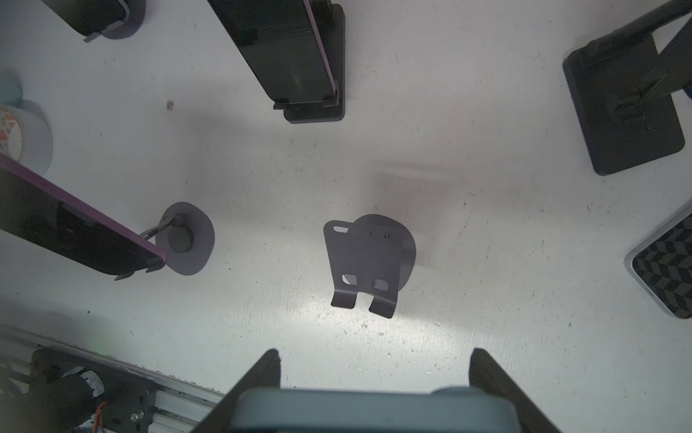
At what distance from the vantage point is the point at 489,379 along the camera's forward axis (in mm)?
83

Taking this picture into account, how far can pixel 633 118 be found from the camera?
0.220m

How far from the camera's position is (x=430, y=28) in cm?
25.4

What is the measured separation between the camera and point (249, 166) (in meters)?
0.288

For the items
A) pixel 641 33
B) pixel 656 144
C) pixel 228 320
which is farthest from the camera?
pixel 228 320

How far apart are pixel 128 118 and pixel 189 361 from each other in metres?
0.305

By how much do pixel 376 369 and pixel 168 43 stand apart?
44.9 centimetres

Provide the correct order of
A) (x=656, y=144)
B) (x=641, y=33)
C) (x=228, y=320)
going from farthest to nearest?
(x=228, y=320) → (x=656, y=144) → (x=641, y=33)

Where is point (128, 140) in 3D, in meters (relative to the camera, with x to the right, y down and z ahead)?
(-0.317, -0.109, 0.315)

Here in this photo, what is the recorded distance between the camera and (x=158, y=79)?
0.306m

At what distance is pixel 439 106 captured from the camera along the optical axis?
0.254 metres

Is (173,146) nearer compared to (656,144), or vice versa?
(656,144)

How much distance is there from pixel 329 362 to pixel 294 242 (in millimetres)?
135

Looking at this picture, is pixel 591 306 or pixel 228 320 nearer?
pixel 591 306

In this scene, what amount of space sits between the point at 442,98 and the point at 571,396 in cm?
31.1

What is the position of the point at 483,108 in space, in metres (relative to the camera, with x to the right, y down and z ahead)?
(0.116, -0.117, 0.248)

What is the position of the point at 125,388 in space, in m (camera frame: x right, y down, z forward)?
(-0.314, 0.188, 0.306)

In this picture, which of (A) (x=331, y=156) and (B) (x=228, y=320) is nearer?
(A) (x=331, y=156)

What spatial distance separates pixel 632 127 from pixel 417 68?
0.677 ft

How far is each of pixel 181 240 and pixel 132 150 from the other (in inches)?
5.33

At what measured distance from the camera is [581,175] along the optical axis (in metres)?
0.235

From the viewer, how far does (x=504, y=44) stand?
244 mm

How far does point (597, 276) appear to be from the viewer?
0.235 metres
